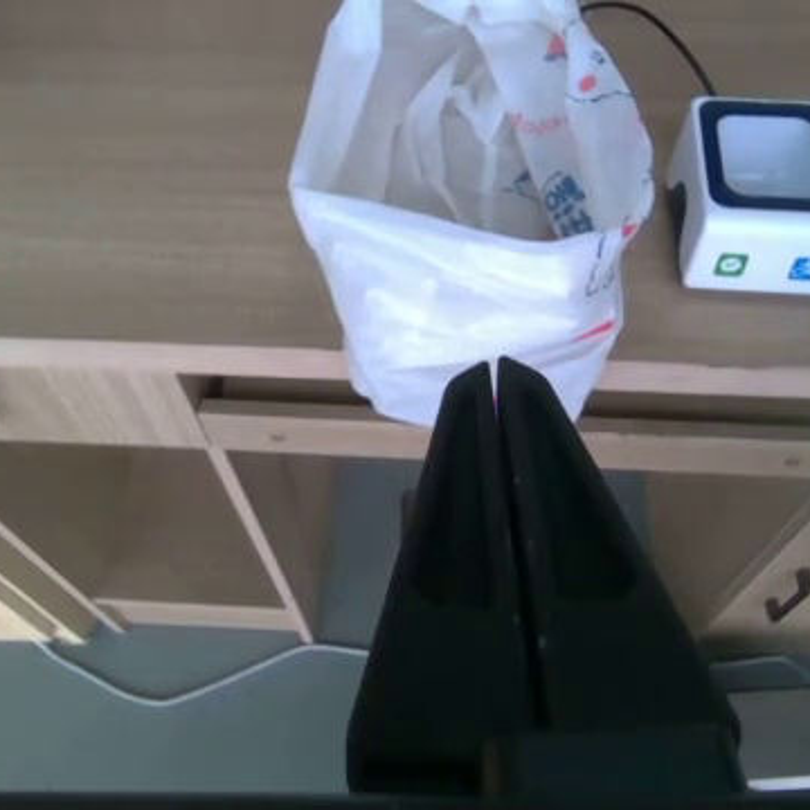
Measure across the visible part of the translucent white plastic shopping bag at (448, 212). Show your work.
True span ≈ 18.3 cm
Edge pixels: (298, 212), (649, 212)
Span in the image = 649 - 298 = 351 px
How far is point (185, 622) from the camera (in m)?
1.093
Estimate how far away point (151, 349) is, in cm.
46.1
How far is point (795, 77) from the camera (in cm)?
62.7
